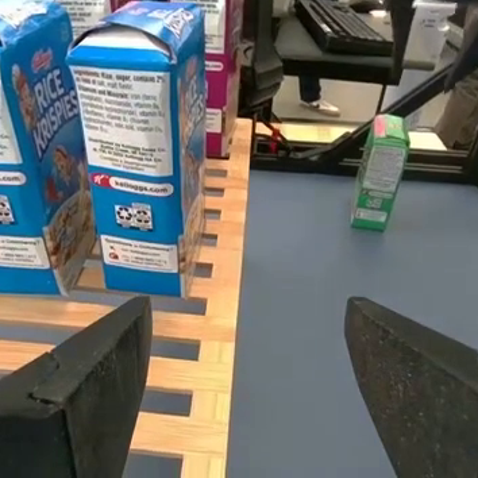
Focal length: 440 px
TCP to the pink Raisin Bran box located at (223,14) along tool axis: 21.2 centimeters.
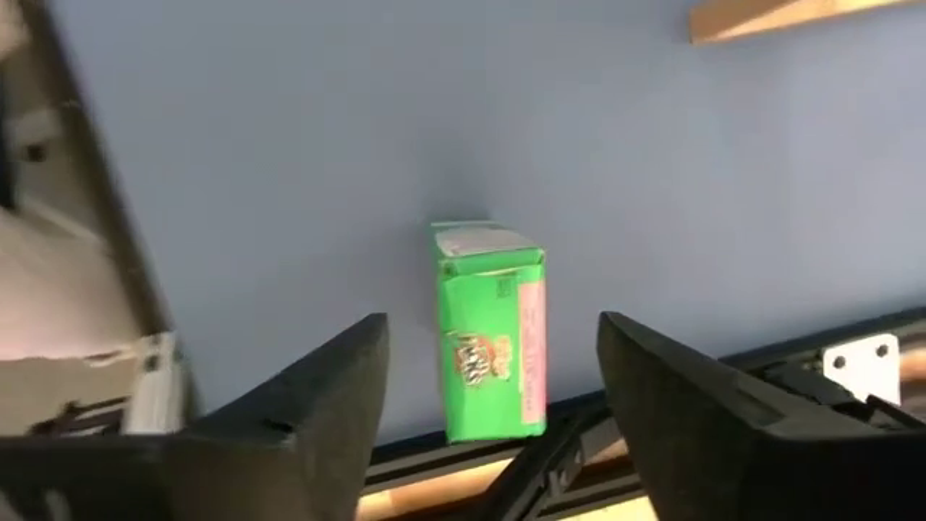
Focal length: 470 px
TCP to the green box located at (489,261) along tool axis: 7.2 centimeters.
